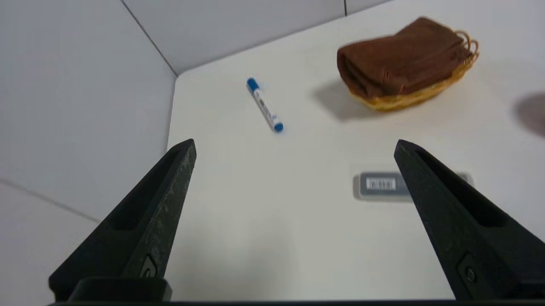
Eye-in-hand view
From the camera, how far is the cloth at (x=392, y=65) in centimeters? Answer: 34.6
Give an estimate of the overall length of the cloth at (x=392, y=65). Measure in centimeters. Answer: 15.9
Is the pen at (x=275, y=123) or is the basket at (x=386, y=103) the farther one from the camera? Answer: pen
